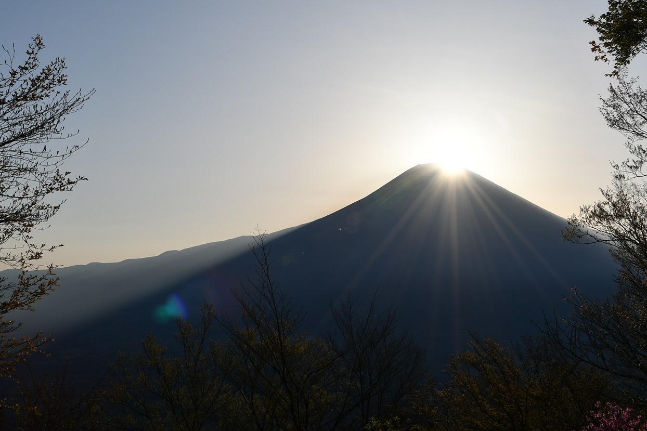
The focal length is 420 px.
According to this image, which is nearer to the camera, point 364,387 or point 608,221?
point 608,221

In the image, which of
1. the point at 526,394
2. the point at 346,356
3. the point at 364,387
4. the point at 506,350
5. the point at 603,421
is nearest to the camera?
the point at 603,421

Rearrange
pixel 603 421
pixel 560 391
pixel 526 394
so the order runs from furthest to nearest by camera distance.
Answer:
pixel 560 391, pixel 526 394, pixel 603 421

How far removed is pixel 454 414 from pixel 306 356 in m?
6.24

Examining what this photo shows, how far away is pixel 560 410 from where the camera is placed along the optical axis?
12.1 metres

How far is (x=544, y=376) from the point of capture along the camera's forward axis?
13990 millimetres

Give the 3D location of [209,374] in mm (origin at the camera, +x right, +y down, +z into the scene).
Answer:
(-7382, 10261, 26449)

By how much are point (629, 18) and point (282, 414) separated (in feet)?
50.9

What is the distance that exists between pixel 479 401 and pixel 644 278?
549 cm

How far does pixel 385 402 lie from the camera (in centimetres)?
2830

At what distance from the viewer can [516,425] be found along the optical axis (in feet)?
36.6

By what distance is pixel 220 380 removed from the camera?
853 inches

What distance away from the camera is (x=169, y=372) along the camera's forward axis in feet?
61.9

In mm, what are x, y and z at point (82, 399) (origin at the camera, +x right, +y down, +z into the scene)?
(-7120, 5445, 11929)

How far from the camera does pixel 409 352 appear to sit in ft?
97.0

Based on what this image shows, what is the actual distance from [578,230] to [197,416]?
15.6 meters

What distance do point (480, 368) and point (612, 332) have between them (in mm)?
3599

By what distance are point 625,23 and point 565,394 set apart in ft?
34.4

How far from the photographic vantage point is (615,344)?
1347cm

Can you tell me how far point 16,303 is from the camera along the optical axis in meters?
7.22

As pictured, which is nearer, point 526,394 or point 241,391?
point 526,394

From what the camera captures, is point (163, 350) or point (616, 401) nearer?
point (616, 401)

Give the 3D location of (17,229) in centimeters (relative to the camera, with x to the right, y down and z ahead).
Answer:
(-586, 26, 781)
